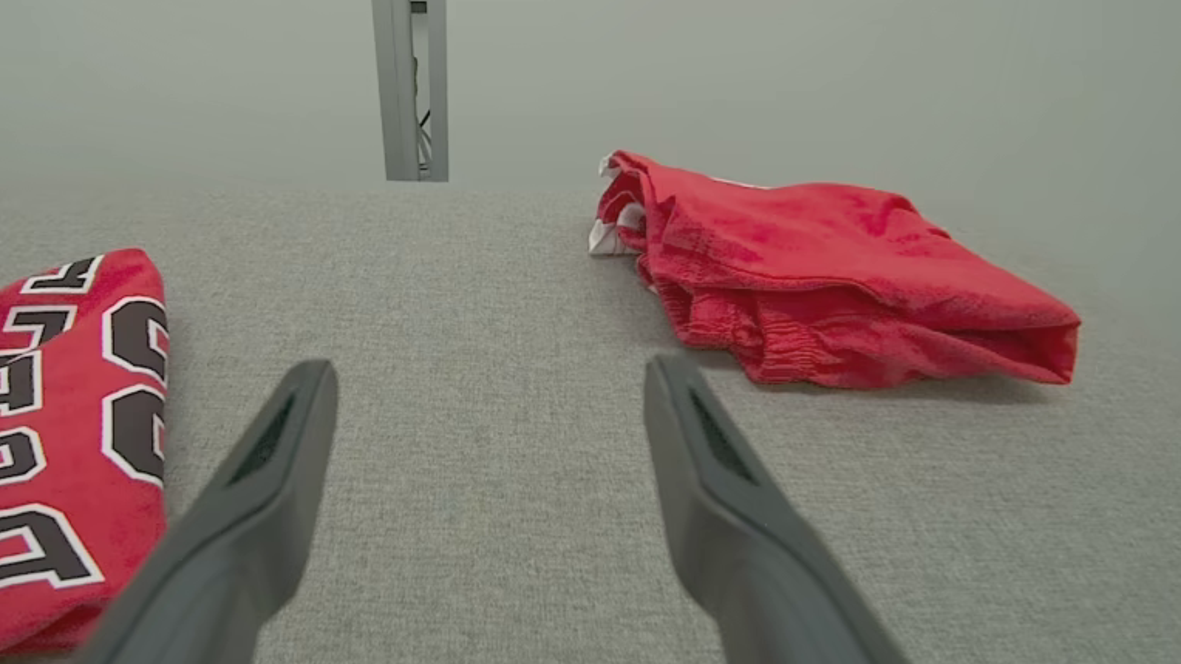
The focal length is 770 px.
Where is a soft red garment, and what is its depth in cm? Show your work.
Pixel: (806, 277)
Edges: (639, 259), (1078, 324)
Size in the image = √((1078 − 639)² + (324 − 259)²) = 444 px
True size ≈ 16.5 cm
Depth = focal length × true size / size in the image = 770 × 16.5 / 444 = 28.6 cm
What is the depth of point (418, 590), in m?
0.218
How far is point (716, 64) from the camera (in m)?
0.751
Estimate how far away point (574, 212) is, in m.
0.457
